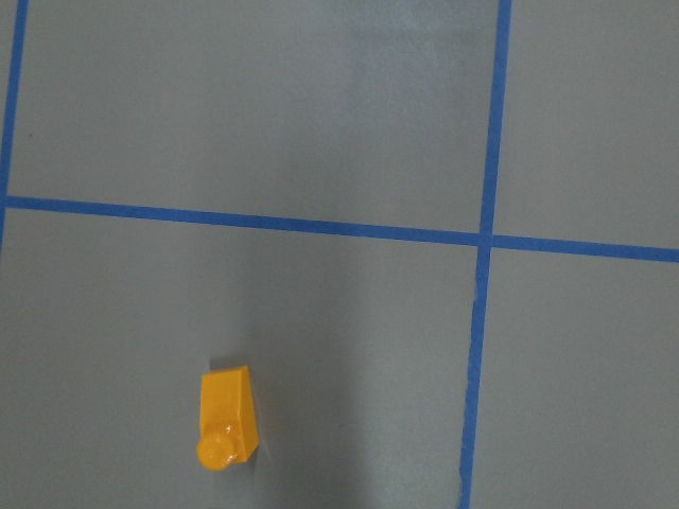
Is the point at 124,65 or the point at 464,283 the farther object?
the point at 124,65

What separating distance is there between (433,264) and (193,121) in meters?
0.228

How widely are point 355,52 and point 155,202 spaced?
0.671 feet

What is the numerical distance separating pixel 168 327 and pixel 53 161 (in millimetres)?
171

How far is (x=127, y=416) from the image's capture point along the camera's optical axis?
0.402 m

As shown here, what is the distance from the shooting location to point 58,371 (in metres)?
0.408

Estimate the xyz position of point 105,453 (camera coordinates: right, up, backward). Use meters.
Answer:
(-0.194, -0.165, -0.403)

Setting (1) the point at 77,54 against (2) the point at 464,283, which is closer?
(2) the point at 464,283

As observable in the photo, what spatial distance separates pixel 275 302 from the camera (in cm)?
39.5

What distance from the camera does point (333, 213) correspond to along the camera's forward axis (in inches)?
15.49

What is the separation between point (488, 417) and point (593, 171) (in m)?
0.207

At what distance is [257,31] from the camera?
0.403 m

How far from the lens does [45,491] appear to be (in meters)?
0.406

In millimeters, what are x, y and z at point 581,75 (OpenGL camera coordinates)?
(188, 138, -381)

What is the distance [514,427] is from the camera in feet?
1.242

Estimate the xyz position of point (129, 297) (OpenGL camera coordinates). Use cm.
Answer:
(-17.4, -3.7, -40.5)

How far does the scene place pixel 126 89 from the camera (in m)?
0.410

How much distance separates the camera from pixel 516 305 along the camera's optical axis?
1.249ft

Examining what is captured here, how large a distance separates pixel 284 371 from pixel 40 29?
35.8cm

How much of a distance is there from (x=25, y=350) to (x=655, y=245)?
0.513 m
